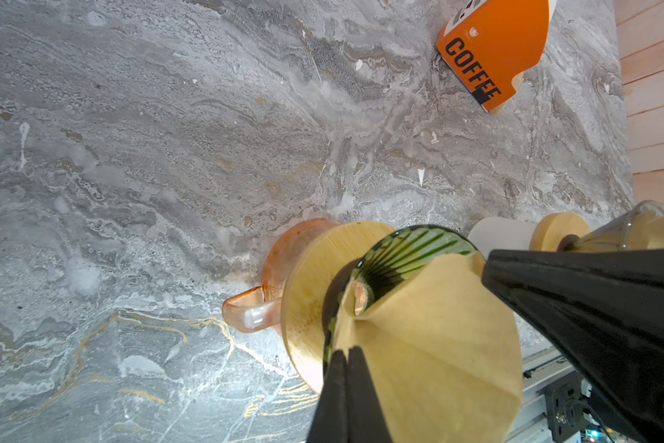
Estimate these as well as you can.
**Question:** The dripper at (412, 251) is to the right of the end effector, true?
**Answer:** yep

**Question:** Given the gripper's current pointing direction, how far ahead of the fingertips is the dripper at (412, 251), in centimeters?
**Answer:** 4.7 cm

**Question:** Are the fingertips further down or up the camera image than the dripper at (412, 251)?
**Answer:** down

